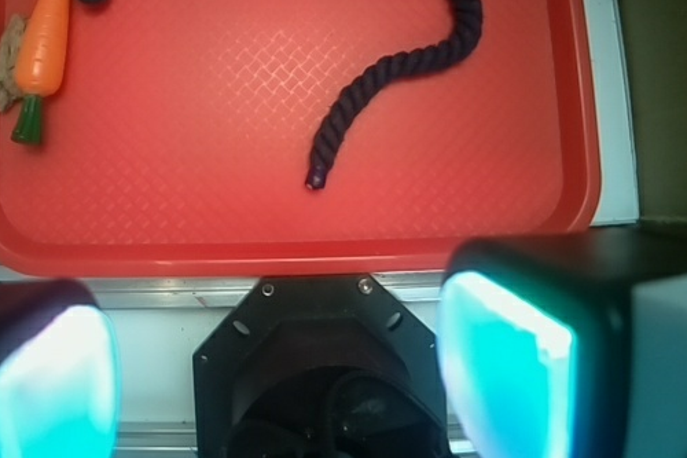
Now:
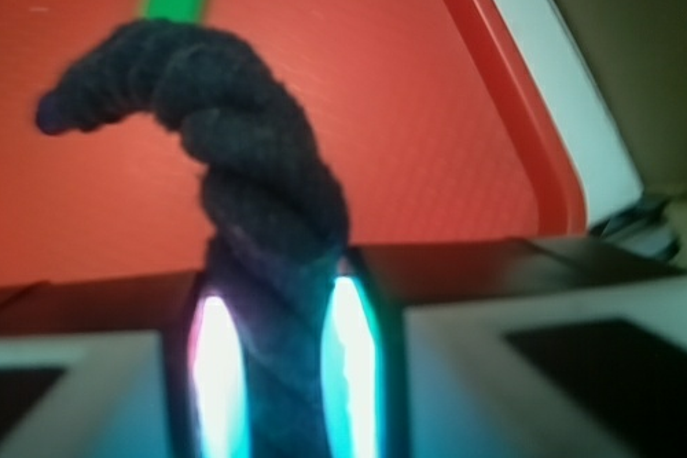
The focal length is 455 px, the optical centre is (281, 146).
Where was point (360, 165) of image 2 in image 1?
[443, 109]
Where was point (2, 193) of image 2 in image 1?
[163, 17]
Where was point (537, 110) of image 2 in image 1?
[588, 121]
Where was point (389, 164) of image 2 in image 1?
[465, 117]
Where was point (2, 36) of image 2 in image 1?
out of view
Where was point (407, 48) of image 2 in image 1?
[509, 40]
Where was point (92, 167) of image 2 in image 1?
[243, 27]
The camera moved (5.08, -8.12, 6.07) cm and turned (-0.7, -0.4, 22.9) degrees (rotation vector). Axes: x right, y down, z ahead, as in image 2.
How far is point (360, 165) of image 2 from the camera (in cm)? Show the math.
In image 1: (443, 109)
Lens distortion: small
Without the rotation = (443, 109) rotated by (0.7, 0.4, -22.9) degrees = (418, 42)
Disparity in y = 42 - 165 = -123 px
Pixels from centre = 42 - 146 = -104 px
Depth = (focal length * move down - pixels from centre * move ahead) / disparity = (455 * (-8.12) - (-104) * 6.07) / (-123) = (-3694.6 - (-631.28)) / (-123) = -3063.32 / (-123) = 24.9 cm
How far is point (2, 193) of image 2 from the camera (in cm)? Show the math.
In image 1: (163, 17)
Lens distortion: too large to triangulate
Depth by eye ≈ 25.2 cm
